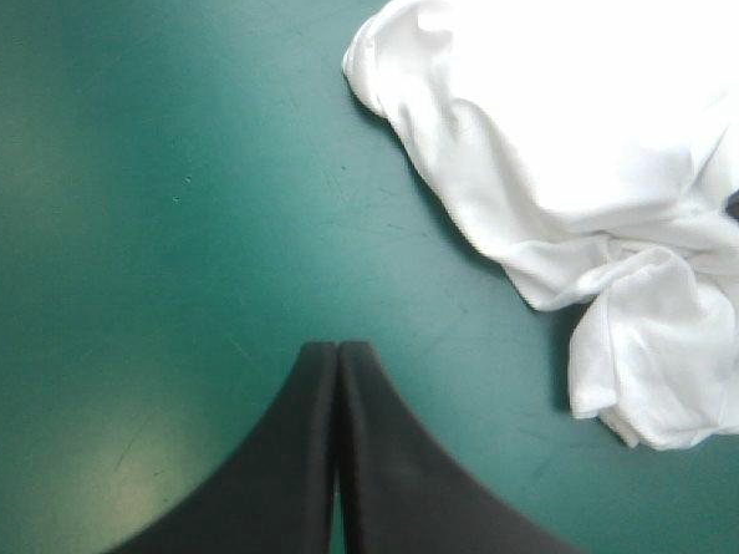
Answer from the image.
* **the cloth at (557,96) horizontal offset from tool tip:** 115 millimeters right
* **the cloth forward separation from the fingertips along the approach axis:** 219 millimeters
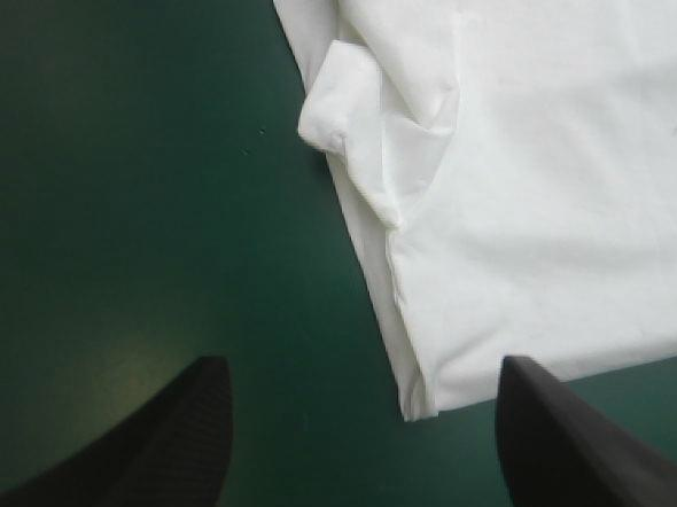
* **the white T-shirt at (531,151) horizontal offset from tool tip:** 86 millimeters right
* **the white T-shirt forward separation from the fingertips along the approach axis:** 185 millimeters
